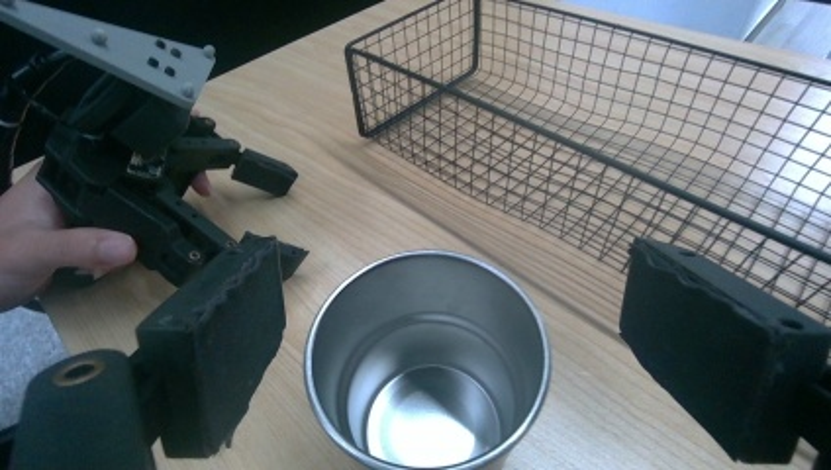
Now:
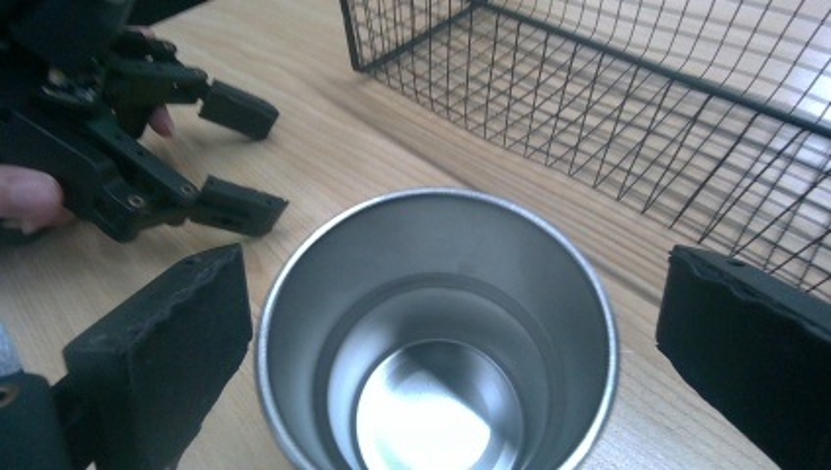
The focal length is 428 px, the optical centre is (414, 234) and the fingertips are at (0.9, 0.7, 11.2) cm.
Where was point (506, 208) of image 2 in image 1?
[478, 265]
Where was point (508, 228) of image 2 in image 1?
[481, 279]
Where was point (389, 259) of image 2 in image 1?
[394, 301]
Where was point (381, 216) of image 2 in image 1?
[389, 270]
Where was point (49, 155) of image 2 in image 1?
[130, 220]
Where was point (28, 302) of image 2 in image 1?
[90, 335]
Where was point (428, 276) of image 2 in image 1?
[424, 314]
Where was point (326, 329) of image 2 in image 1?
[347, 353]
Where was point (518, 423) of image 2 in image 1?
[496, 429]
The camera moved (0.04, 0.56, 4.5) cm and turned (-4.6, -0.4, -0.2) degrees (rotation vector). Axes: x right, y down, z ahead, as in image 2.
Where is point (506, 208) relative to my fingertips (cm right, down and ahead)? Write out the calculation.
Same point in image 1: (478, 265)
Lens distortion: small
Corrected for the turn = (478, 265) rotated by (4.6, 0.4, 0.2) degrees = (481, 231)
Disparity in x = 481 − 506 = -25 px
Pixels from centre = 481 − 414 = 67 px
Depth = (focal length × move right − pixels from centre × move ahead) / disparity = (428 × 0.04 − 67 × 4.5) / (-25) = (17.12 − 301.5) / (-25) = -284.38 / (-25) = 11.4 cm
Right of the camera = (x − centre x) × depth / focal length = (506 − 414) × 11.4 / 428 = 2.5 cm
Down from the camera = (y − centre y) × depth / focal length = (208 − 234) × 11.4 / 428 = -0.7 cm
Offset = (right, down, depth) − fingertips = (2.5, -0.7, 11.4) − (0.9, 0.7, 11.2) = (1.6, -1.4, 0.2) cm
Is that point where the fingertips would close? maybe
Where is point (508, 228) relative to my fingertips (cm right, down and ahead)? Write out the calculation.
Same point in image 1: (481, 279)
Lens distortion: small
Corrected for the turn = (481, 279) rotated by (4.6, 0.4, 0.2) degrees = (484, 245)
Disparity in x = 484 − 508 = -24 px
Pixels from centre = 484 − 414 = 70 px
Depth = (focal length × move right − pixels from centre × move ahead) / disparity = (428 × 0.04 − 70 × 4.5) / (-24) = (17.12 − 315) / (-24) = -297.88 / (-24) = 12.4 cm
Right of the camera = (x − centre x) × depth / focal length = (508 − 414) × 12.4 / 428 = 2.7 cm
Down from the camera = (y − centre y) × depth / focal length = (228 − 234) × 12.4 / 428 = -0.2 cm
Offset = (right, down, depth) − fingertips = (2.7, -0.2, 12.4) − (0.9, 0.7, 11.2) = (1.8, -0.9, 1.2) cm
Is that point where the fingertips would close? maybe
